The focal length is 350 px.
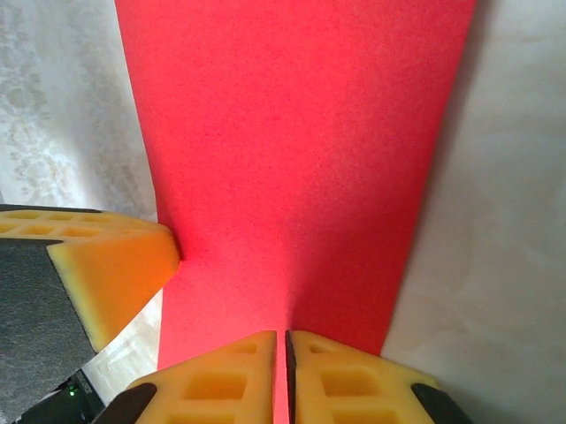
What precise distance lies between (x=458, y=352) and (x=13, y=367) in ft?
0.37

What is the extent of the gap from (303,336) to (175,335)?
92 millimetres

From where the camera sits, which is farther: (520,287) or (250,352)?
(250,352)

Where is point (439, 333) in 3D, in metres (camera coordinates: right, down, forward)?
(0.028, 0.021, 0.062)

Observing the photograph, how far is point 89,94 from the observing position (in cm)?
14.9

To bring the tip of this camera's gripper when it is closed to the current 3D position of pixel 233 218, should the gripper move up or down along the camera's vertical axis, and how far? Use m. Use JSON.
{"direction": "up", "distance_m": 0.035}

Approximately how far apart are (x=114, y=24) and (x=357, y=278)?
0.11 m

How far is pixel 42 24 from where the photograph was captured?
16.7 centimetres

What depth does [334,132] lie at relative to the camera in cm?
6.5

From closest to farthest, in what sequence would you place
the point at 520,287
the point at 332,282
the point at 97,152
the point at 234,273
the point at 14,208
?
the point at 520,287
the point at 332,282
the point at 234,273
the point at 14,208
the point at 97,152

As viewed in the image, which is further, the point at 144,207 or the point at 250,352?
the point at 144,207

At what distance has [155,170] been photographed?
124 mm

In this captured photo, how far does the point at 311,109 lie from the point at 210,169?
0.133 feet

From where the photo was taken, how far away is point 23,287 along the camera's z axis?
9.1cm

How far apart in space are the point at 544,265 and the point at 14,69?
304 mm

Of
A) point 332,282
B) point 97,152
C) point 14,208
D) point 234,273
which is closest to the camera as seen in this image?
point 332,282

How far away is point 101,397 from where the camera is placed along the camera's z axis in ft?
1.27

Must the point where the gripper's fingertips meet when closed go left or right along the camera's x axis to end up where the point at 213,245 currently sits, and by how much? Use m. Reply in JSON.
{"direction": "left", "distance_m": 0.022}

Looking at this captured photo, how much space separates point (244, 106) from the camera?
0.264ft

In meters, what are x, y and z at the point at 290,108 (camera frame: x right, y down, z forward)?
(0.001, -0.022, 0.071)

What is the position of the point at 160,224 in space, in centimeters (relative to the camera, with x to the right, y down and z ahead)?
(-4.5, 0.3, 12.8)

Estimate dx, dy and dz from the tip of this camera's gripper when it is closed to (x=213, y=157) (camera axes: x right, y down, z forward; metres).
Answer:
(-0.020, -0.051, 0.002)

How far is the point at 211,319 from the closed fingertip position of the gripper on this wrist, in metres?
0.04

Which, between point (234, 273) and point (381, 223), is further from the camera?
point (234, 273)

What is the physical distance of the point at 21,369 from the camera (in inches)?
3.76

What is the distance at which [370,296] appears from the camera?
0.07 meters

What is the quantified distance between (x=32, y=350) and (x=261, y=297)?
0.213ft
